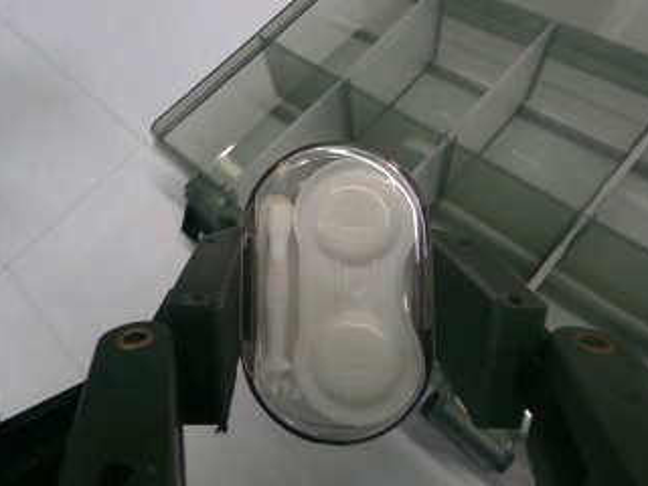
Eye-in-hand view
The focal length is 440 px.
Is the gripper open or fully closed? Partly open, around an object
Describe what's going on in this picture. Two dark gripper fingers are on either side of a clear oval case with a white two-lobed container and a slim white tool inside. Behind it is a see-through grey-green box divided into compartments, which look empty. Everything is over a pale surface with faint lines across it.
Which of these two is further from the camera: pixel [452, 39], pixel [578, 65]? pixel [452, 39]
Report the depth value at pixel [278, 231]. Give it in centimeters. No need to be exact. 8
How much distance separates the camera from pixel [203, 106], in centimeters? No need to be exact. 18
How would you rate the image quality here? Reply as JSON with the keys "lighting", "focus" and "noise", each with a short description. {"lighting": "dim and fairly even, with some small reflections", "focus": "slightly soft", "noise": "some visible grain"}
